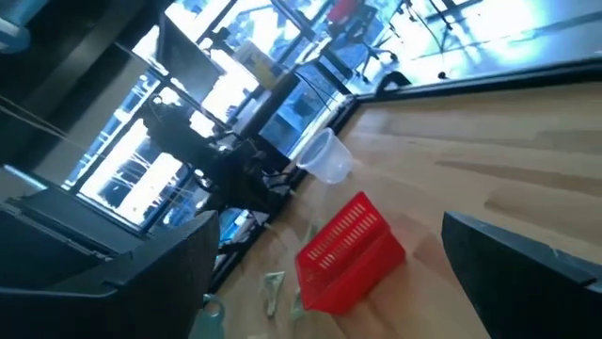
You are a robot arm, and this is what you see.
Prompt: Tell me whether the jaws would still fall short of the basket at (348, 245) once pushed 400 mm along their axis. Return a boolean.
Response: false

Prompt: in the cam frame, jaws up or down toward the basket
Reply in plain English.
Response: It has to go down to point at the basket.

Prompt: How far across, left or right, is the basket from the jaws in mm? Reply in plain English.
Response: My estimate is 55 mm to the right.

